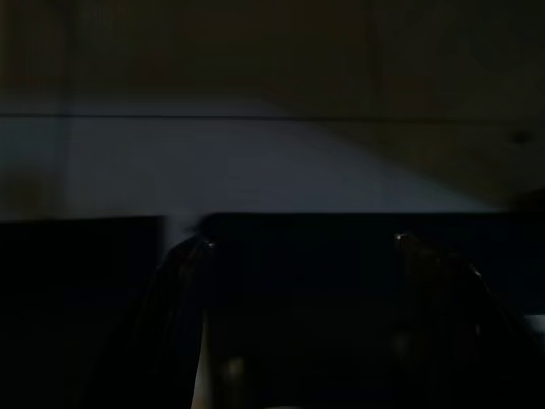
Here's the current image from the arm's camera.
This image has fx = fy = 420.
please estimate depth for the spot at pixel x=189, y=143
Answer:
Roughly 80.8 centimetres
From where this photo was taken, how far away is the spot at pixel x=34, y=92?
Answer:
Roughly 79.0 centimetres
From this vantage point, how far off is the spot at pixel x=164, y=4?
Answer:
Roughly 84.0 centimetres
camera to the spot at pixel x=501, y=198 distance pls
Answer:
Roughly 84.2 centimetres
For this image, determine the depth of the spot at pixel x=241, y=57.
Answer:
Roughly 84.1 centimetres
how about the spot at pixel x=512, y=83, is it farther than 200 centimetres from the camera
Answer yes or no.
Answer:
No
